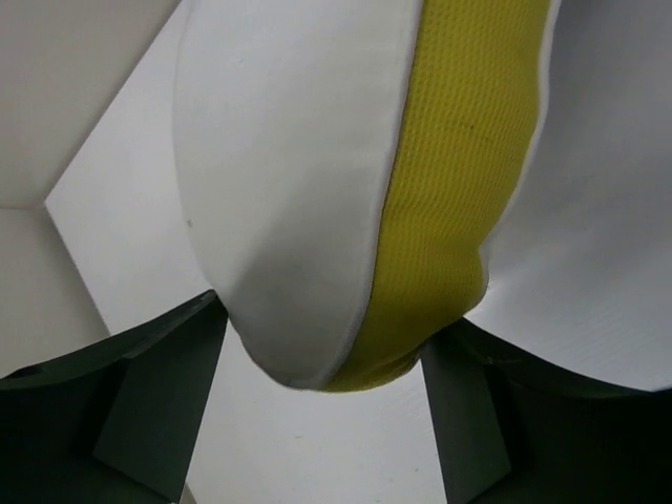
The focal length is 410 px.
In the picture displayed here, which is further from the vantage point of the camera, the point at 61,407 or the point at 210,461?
the point at 210,461

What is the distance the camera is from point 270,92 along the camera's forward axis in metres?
0.104

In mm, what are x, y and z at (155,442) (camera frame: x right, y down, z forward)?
(-42, 44, 96)

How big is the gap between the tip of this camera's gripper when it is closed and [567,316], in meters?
0.230

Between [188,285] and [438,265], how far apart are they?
1.355ft

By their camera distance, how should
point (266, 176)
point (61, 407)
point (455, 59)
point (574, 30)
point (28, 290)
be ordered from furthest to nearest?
point (28, 290)
point (574, 30)
point (266, 176)
point (455, 59)
point (61, 407)

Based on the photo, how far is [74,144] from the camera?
52.8 centimetres

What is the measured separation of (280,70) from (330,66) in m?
0.014

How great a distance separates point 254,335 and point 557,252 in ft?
0.850

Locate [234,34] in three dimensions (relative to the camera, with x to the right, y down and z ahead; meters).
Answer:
(-0.027, -0.058, 0.108)

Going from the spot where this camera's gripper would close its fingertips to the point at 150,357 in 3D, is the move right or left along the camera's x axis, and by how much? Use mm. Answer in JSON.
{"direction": "left", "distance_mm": 36}

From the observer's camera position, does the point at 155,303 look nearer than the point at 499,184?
No

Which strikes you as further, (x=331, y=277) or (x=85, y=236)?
(x=85, y=236)

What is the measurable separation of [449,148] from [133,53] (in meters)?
0.504

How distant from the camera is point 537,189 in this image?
11.87 inches

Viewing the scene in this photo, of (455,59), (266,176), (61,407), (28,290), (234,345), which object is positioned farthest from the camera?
(28,290)

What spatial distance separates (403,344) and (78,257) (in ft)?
1.873

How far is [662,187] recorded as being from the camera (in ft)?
0.880

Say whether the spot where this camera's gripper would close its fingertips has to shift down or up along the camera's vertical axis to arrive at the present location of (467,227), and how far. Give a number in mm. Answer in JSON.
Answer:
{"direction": "up", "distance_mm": 23}

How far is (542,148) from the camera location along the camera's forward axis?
29.8 centimetres

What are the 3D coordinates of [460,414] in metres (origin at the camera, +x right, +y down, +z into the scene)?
(0.030, 0.038, 0.098)

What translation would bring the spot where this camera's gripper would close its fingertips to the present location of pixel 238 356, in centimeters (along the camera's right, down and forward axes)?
(-9.7, 9.0, 28.7)

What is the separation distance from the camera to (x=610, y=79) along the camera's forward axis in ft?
0.911

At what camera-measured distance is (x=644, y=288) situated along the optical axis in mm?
276

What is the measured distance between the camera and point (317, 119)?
9.9 centimetres

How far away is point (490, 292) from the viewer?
319 mm

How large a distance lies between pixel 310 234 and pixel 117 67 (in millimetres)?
494
